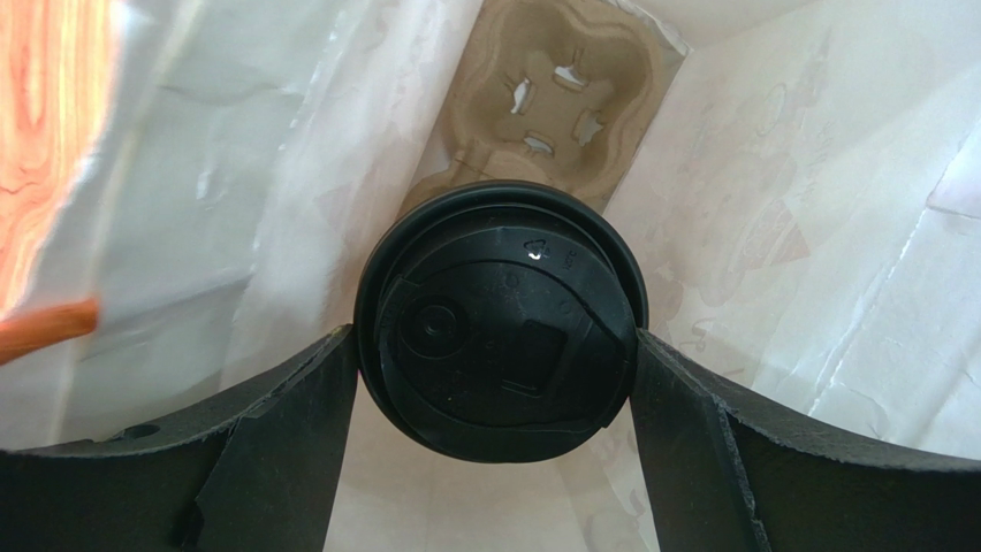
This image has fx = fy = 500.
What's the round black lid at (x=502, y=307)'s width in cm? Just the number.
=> 8.2
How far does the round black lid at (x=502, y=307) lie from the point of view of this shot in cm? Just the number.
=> 13.1
